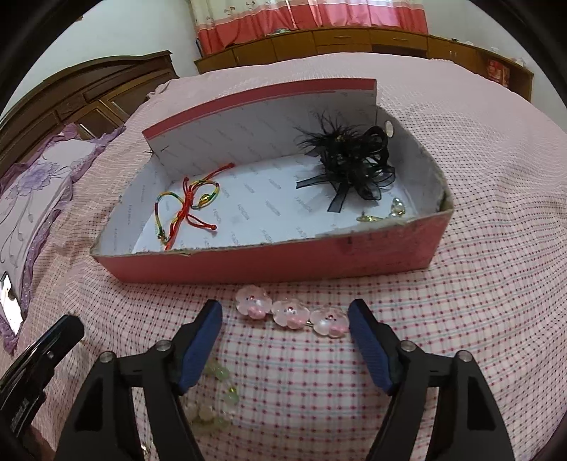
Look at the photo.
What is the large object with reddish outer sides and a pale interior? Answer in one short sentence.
It is a shallow open box.
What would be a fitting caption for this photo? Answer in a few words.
Gripper reaching for accessories on a bed
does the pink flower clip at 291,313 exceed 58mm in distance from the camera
yes
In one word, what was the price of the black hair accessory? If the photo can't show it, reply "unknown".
Unknown
